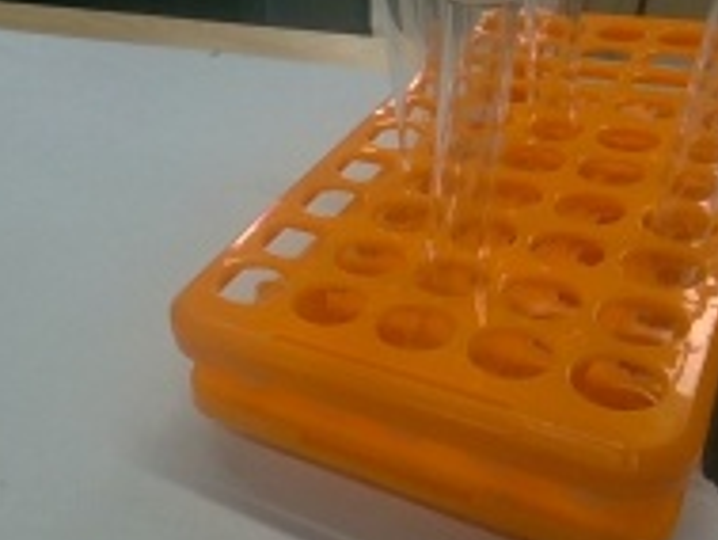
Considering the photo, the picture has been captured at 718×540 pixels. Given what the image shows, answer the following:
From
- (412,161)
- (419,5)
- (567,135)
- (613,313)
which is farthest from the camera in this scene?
(567,135)

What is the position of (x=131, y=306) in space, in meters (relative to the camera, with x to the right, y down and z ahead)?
(-0.082, 0.013, 0.287)

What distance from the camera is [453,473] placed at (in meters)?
0.20

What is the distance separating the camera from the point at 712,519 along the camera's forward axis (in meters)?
0.21

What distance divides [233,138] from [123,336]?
0.496 feet

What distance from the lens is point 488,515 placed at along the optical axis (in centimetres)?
19.8

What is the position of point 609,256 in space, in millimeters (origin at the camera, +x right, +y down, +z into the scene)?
(62, -3, 220)

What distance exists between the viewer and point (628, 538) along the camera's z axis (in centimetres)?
18.3

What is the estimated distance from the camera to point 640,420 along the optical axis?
0.564 feet

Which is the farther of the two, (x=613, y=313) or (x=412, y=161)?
(x=412, y=161)

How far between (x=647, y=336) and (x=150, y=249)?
192 millimetres

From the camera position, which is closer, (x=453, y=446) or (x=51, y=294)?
(x=453, y=446)

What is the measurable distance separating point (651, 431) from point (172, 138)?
29.0 cm

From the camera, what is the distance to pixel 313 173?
26.3 cm

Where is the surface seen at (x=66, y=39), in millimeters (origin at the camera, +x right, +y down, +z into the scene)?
(-191, -150, 526)

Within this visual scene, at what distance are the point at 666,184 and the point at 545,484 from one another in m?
0.10

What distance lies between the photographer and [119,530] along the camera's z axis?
20.6 centimetres

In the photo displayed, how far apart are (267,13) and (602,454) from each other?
1723mm

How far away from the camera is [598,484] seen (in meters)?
0.17

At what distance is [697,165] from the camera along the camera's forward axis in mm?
251

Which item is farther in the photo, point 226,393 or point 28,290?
point 28,290

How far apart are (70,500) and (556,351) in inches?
5.20

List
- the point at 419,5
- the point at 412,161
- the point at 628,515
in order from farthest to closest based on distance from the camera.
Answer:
the point at 412,161 > the point at 419,5 > the point at 628,515
